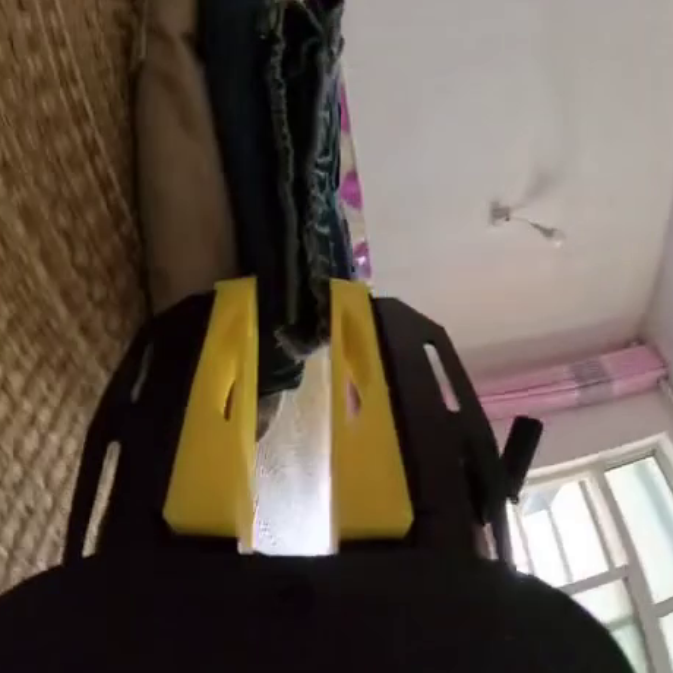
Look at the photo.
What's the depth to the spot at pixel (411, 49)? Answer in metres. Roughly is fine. 1.9
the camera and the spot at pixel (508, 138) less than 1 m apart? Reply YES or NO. NO
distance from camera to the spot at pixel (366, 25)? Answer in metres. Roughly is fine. 1.8
